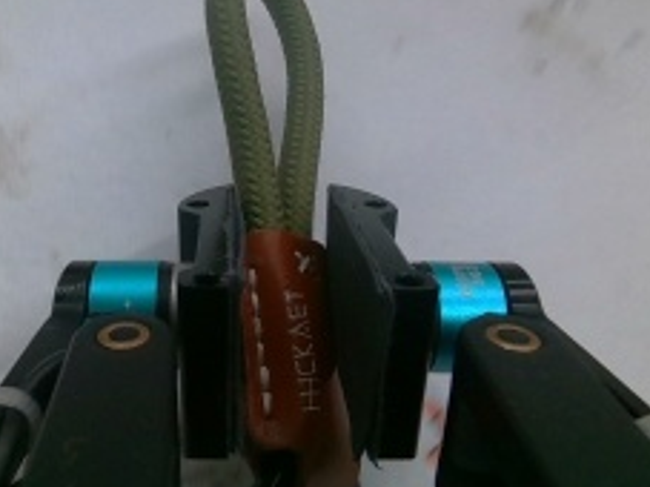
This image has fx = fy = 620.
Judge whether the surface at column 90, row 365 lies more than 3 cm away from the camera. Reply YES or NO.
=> YES
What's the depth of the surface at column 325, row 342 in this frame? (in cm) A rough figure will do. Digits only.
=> 9
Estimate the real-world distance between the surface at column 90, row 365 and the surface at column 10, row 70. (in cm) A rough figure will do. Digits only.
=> 10
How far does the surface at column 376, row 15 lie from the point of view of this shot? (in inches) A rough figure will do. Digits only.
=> 6
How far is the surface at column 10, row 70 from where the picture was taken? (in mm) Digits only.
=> 133
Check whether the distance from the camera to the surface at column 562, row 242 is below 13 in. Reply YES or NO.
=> YES
